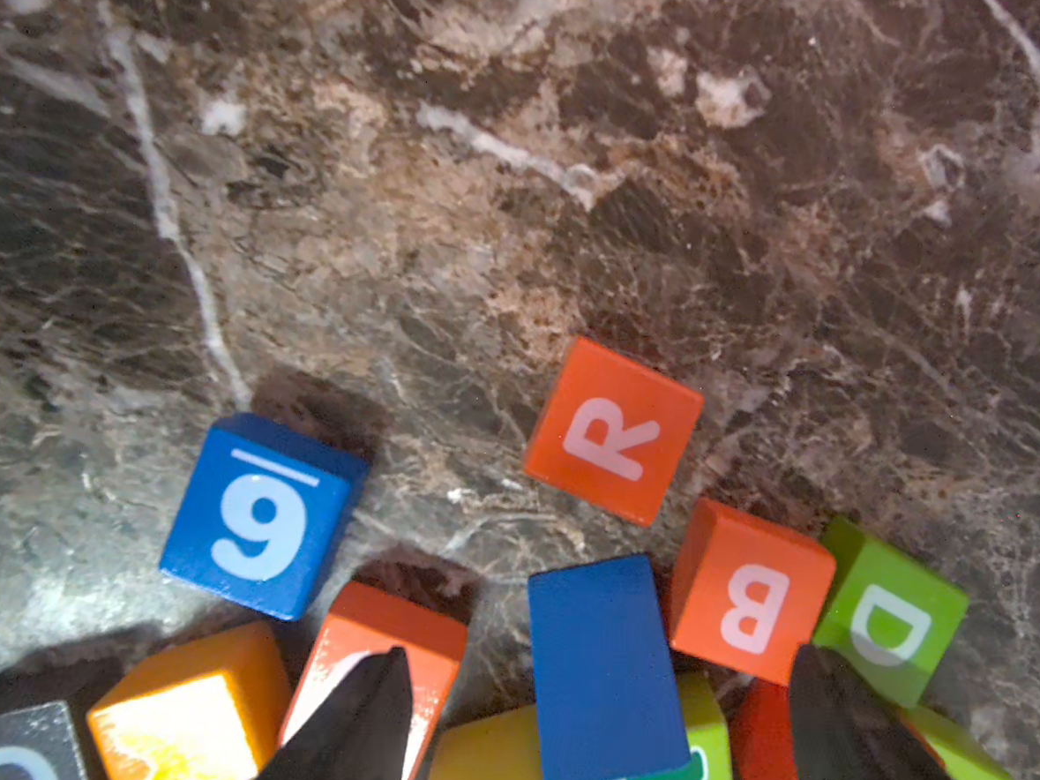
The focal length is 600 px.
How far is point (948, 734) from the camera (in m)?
0.143
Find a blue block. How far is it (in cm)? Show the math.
Location: (613, 728)
Opposite edges: (535, 687), (669, 660)
Size in pixels = sqrt((669 - 535)^2 + (687 - 660)^2) = 137 px
True size ≈ 2.9 cm
Distance = focal length * true size / size in pixels = 600 * 2.9 / 137 = 12.7 cm
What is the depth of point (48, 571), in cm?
13.0
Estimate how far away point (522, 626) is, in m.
0.141
